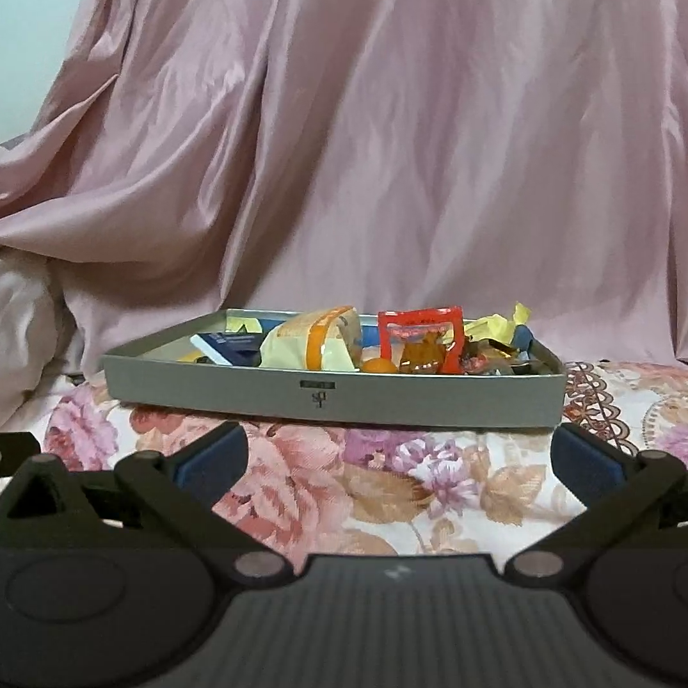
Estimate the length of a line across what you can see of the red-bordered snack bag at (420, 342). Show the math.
True span ≈ 7.2 cm
Opposite edges: (381, 346), (464, 339)
Span in pixels = sqrt((464 - 381)^2 + (346 - 339)^2) = 83 px
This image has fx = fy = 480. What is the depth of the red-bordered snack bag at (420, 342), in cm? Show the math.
Distance = focal length * true span / span in pixels = 480 * 7.2 / 83 = 41.6 cm
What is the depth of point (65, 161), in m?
0.486
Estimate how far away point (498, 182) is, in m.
0.543
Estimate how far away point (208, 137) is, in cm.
47.1
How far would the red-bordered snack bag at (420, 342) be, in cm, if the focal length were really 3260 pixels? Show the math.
Distance = focal length * true span / span in pixels = 3260 * 7.2 / 83 = 282.8 cm
